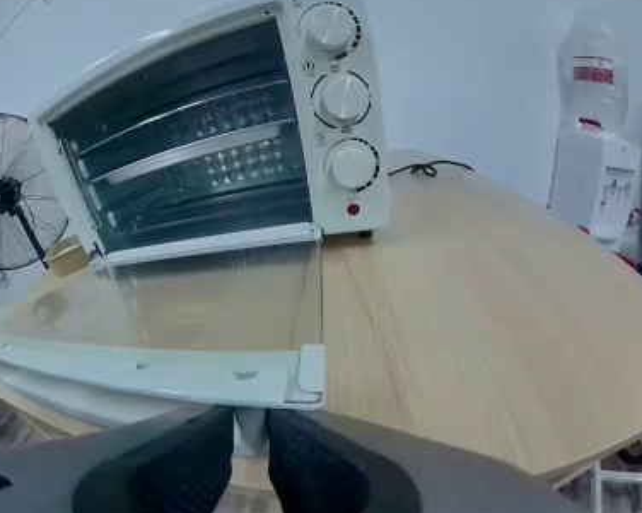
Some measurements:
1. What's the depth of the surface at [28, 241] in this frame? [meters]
Depth: 0.781 m.
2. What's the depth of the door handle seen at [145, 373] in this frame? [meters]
Depth: 0.105 m.
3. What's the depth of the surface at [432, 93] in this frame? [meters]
Depth: 0.948 m.
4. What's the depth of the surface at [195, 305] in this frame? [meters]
Depth: 0.232 m.
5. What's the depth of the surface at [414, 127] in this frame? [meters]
Depth: 1.007 m.
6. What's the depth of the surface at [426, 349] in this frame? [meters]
Depth: 0.173 m.
